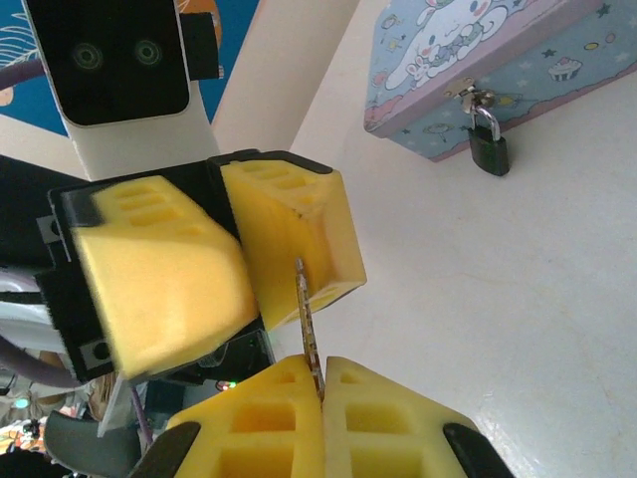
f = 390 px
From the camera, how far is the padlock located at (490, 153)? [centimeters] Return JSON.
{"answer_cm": 26.8}
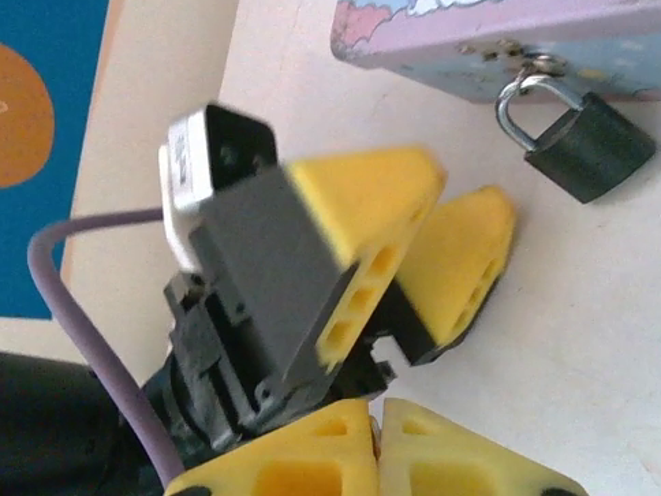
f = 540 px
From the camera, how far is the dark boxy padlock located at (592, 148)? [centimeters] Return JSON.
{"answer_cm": 17.4}
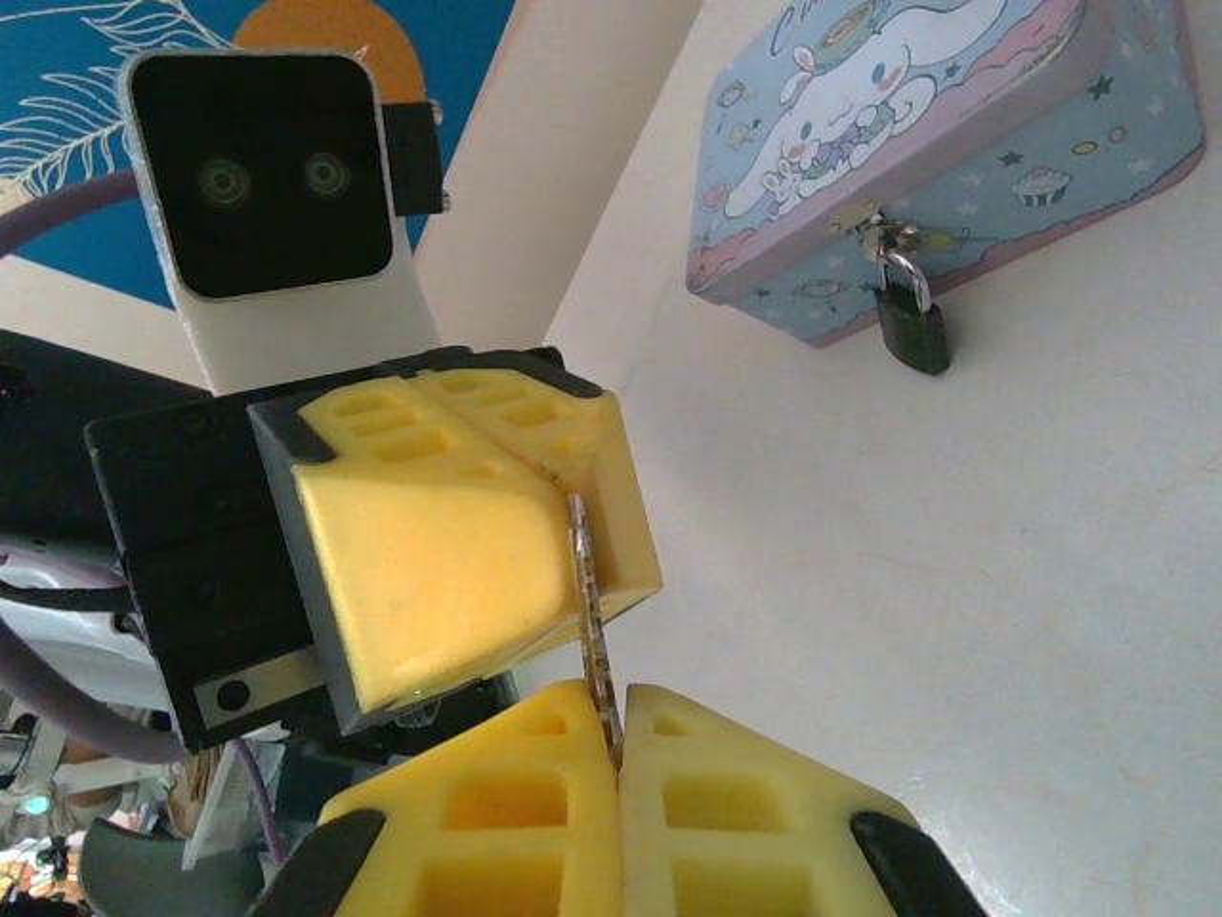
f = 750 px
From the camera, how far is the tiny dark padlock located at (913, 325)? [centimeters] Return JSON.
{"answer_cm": 28.0}
